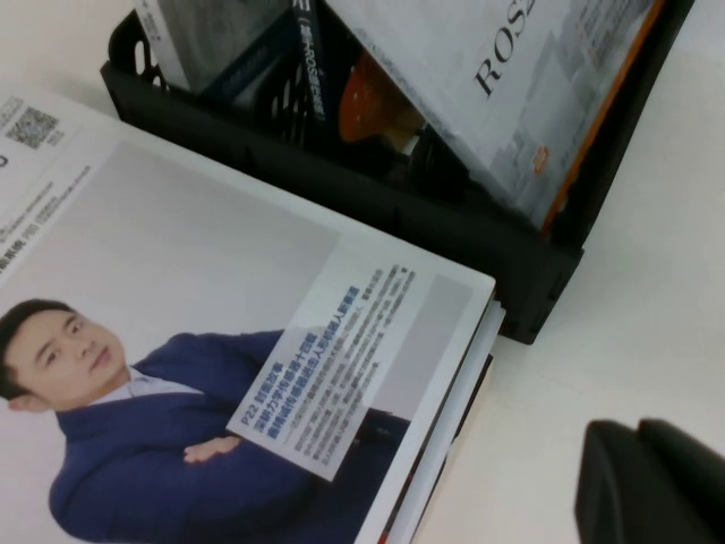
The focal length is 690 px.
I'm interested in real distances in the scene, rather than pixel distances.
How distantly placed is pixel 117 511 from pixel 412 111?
0.28 meters

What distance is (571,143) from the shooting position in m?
0.38

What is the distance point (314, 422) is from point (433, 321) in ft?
0.23

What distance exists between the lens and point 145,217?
340mm

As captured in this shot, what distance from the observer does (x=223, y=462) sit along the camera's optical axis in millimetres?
282

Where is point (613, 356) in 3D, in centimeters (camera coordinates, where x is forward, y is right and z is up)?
(37.1, 13.6, -3.7)

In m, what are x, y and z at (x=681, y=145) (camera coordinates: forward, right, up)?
(0.441, 0.204, 0.090)

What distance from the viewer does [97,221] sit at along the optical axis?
33.9 centimetres

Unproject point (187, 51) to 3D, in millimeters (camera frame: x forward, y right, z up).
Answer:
(356, -89, 121)

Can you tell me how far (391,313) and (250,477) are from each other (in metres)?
0.10

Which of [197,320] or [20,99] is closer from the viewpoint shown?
[197,320]

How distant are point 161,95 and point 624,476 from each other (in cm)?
30.4

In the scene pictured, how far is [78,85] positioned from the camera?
46.3 centimetres

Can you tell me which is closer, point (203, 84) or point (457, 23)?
point (457, 23)

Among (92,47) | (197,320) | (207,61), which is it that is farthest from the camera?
(92,47)

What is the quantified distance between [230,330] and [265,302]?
0.068ft

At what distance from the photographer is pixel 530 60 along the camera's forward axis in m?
0.32

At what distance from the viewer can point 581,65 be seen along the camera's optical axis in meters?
0.36

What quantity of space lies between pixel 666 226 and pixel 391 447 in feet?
0.77

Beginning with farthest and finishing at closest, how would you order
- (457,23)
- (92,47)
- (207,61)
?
1. (92,47)
2. (207,61)
3. (457,23)

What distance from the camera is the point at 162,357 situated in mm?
305

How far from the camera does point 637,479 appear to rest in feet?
0.31

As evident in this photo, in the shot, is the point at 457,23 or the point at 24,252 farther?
the point at 24,252
